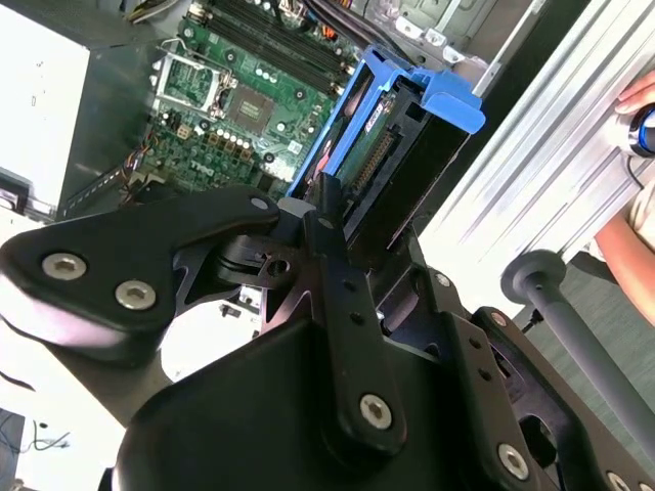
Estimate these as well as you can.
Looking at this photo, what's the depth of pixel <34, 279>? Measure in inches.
Pixel <34, 279> sits about 2.5in away.

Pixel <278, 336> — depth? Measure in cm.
The camera is 7.8cm from pixel <278, 336>.

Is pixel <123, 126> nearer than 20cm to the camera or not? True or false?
False.

